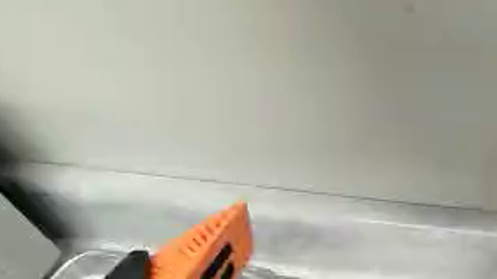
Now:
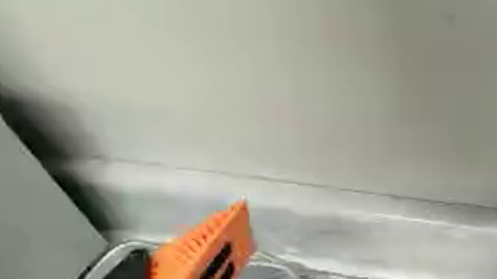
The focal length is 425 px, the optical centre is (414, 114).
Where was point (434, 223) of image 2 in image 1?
[404, 225]
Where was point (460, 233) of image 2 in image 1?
[432, 236]
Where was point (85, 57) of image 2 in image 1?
[23, 56]
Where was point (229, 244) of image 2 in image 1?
on the gripper
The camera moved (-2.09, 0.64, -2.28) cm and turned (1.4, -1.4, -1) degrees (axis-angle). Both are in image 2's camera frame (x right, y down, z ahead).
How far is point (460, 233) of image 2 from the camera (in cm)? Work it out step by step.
Match in image 1: (432, 236)
Lens distortion: small
Without the rotation = (432, 236) rotated by (-1.4, 1.4, 1) degrees = (440, 248)
Parallax in x = 440 - 460 = -20 px
Pixels from centre = 440 - 414 = 26 px
Depth = (focal length · move right - pixels from centre · move ahead) / parallax = (425 · (-2.09) - 26 · (-2.28)) / (-20) = (-888.25 - (-59.28)) / (-20) = -828.97 / (-20) = 41.4 cm
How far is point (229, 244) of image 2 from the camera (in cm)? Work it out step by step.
Match in image 1: it moves with the camera, so can't triangulate
Estimated depth ≈ 16.3 cm
